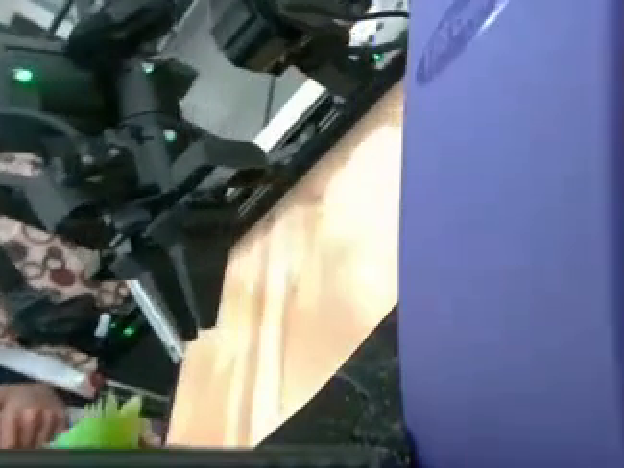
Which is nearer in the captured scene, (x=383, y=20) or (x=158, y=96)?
(x=158, y=96)

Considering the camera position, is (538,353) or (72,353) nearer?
(538,353)

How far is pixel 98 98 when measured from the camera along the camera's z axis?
0.454 m

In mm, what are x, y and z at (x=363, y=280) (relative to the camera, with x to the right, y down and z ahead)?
(43, 37, 497)

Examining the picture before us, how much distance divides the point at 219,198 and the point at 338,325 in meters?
0.146

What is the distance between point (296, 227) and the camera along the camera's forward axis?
26.11 inches

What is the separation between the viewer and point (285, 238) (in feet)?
2.203

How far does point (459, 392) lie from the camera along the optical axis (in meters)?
0.062

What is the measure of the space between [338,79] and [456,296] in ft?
1.875

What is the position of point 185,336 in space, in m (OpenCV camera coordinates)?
(-0.086, 0.070, 0.442)

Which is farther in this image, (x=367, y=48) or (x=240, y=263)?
(x=240, y=263)

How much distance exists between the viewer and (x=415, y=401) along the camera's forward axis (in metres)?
0.066

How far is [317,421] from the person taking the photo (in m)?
0.064

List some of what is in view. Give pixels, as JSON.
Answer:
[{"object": "purple handle", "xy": [532, 267]}]

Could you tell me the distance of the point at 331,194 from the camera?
62.4 centimetres

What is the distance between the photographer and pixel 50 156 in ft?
1.362

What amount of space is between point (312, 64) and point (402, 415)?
0.561 metres

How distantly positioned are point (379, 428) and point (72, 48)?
44.8 cm
